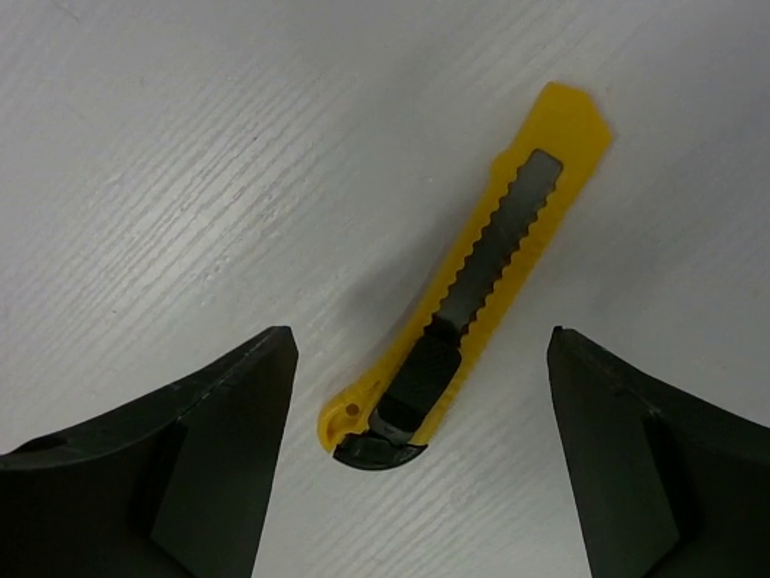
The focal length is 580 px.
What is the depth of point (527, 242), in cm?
16.2
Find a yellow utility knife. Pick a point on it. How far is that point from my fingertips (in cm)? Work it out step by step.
Where the fingertips would meet: at (418, 341), depth: about 14.9 cm
Yellow utility knife: at (380, 422), depth: about 17.3 cm
Ahead = object depth - fingertip depth = 17.3 - 14.9 = 2.4 cm
Right of the fingertips: about -1.1 cm
Down from the fingertips: about 2.8 cm
Straight-line distance = sqrt(ahead^2 + right^2 + down^2) = sqrt(2.4^2 + (-1.1)^2 + 2.8^2) = 3.8 cm
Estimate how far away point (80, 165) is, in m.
0.171
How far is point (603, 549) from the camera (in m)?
0.104
